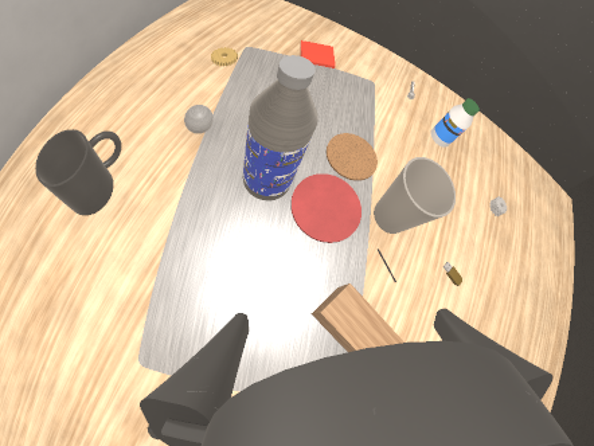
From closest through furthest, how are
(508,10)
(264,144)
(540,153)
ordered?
(264,144)
(508,10)
(540,153)

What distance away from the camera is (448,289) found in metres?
0.405

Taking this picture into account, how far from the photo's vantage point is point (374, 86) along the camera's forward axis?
515 millimetres

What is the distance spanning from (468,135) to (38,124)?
84.8cm

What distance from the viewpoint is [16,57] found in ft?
0.769

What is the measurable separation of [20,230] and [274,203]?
0.392 metres

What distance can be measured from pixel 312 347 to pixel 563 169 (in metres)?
0.864

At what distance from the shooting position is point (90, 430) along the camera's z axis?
23.8 centimetres

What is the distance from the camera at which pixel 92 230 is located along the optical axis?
324 mm

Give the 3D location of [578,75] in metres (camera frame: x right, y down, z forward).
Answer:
(0.646, -0.329, 0.378)

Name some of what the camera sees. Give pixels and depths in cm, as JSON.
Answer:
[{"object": "plug", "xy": [453, 274], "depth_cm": 40.6}, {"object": "block", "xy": [354, 321], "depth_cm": 31.8}, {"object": "coaster", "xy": [325, 208], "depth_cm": 39.9}, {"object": "mug", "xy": [90, 176], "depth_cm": 28.1}, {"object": "cup", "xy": [425, 192], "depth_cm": 37.9}, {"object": "bottle", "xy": [280, 129], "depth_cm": 25.1}]

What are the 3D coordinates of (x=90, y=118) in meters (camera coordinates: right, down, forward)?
(-0.338, -0.167, 0.371)

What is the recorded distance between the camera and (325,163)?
16.89 inches

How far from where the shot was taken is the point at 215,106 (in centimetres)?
42.4

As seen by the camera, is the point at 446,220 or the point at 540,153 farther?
the point at 540,153

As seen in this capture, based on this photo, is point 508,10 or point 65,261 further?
point 508,10

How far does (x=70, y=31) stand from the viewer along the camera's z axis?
0.303 meters

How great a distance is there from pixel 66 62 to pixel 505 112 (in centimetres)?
98.0
